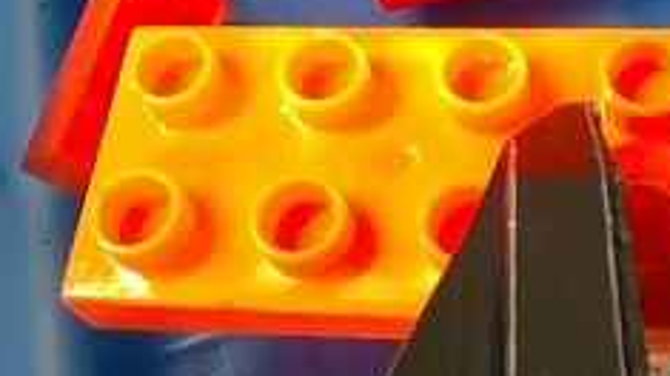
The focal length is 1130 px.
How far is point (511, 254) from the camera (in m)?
0.07
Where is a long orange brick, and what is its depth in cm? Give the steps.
Position in the image: (403, 175)
Endpoints: (392, 337), (394, 30)
Size in pixels = √((394 - 392)² + (337 - 30)²) = 307 px
True size ≈ 3.1 cm
Depth = focal length · true size / size in pixels = 1130 · 3.1 / 307 = 11.4 cm
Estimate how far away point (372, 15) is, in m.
0.15
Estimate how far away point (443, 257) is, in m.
0.10
